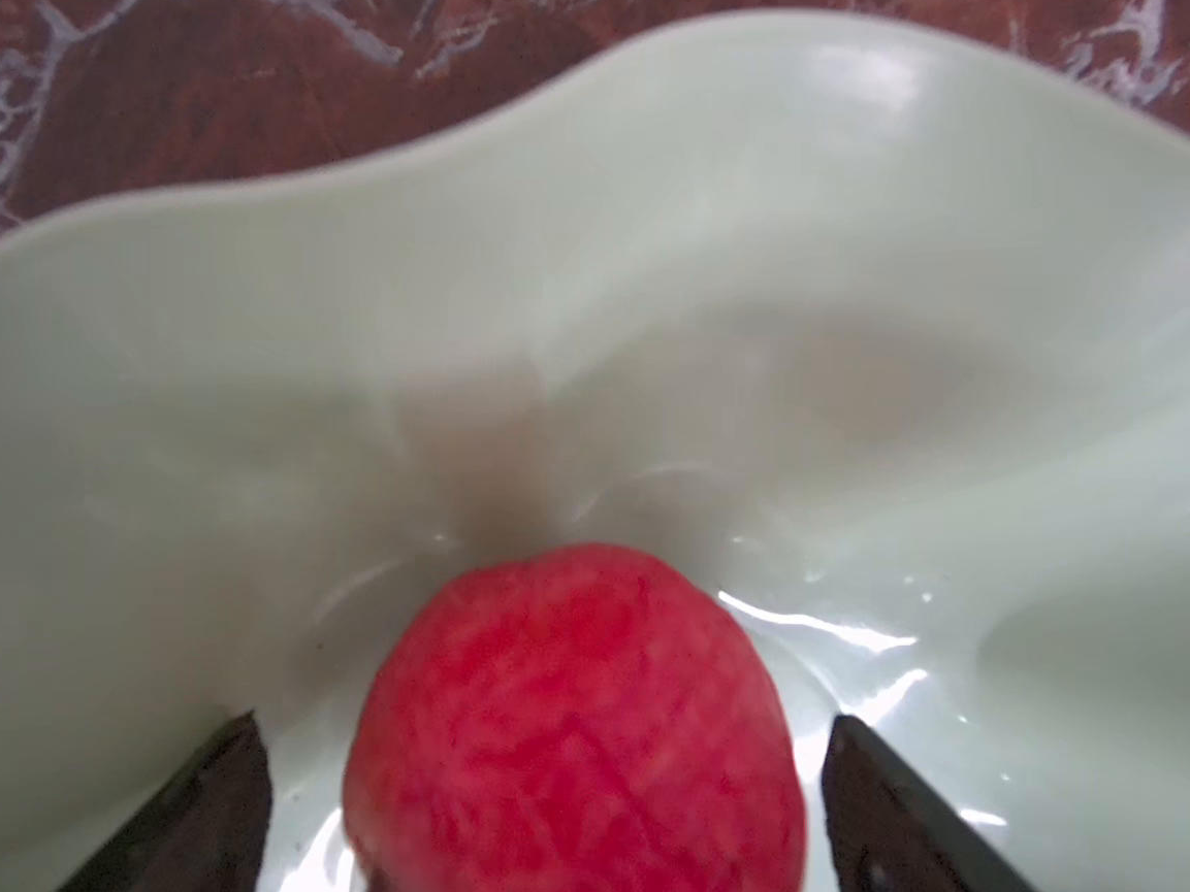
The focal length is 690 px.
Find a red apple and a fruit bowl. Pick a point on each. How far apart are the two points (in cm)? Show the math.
Red apple: at (571, 792), depth ≈ 7.0 cm
Fruit bowl: at (1087, 457), depth ≈ 8.2 cm
Offset across the image ≈ 6.8 cm
Depth offset = 8.2 - 7.0 = 1.2 cm
Straight-line distance = sqrt(offset across the image^2 + depth offset^2) = sqrt(6.8^2 + 1.2^2) = 6.9 cm
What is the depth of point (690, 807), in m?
0.072
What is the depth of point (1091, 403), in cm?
7.6
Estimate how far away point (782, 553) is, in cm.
11.1
